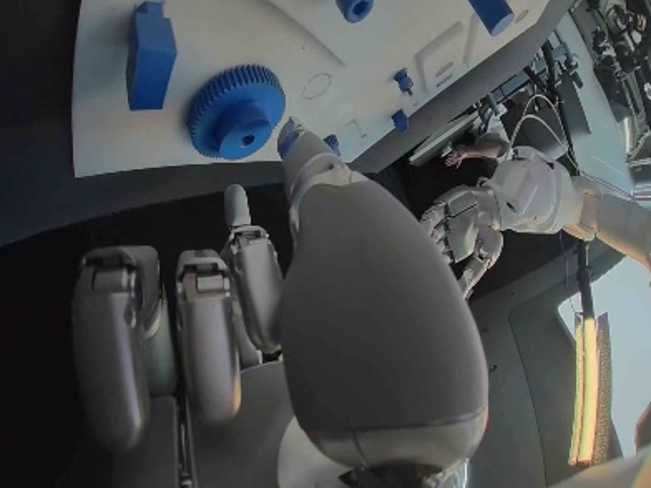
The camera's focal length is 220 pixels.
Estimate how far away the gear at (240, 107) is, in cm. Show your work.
Physical size: about 5.7 cm
Edge pixels: (197, 151), (273, 74)
Apparent size = sqrt((273 - 197)^2 + (151 - 74)^2) = 108 px
Depth = focal length * physical size / apparent size = 220 * 5.7 / 108 = 11.6 cm
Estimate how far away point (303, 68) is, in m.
0.132
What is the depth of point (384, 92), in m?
0.216
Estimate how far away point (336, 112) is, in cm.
21.1
